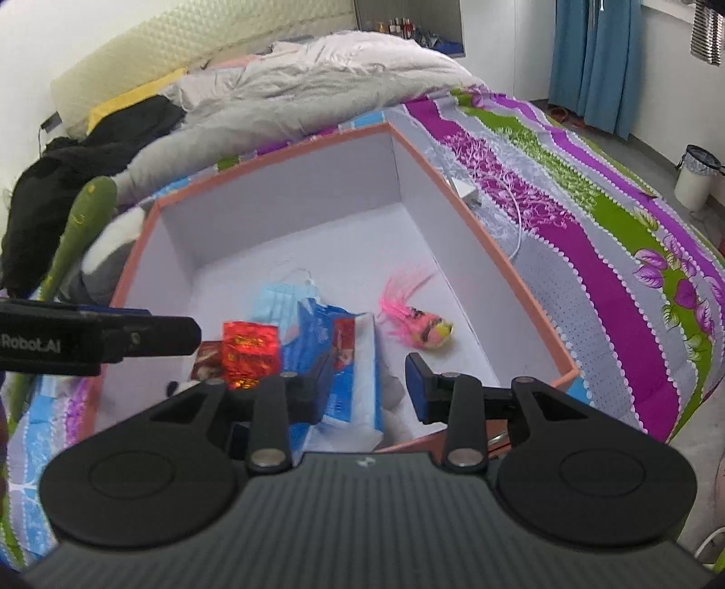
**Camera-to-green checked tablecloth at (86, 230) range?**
I can't spot any green checked tablecloth.

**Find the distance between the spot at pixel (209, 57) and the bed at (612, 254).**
1.944 metres.

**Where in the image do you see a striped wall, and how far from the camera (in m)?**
I don't see the striped wall anywhere in the frame.

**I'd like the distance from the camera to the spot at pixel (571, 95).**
1.669 metres.

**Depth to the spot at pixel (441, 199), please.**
0.280 metres.

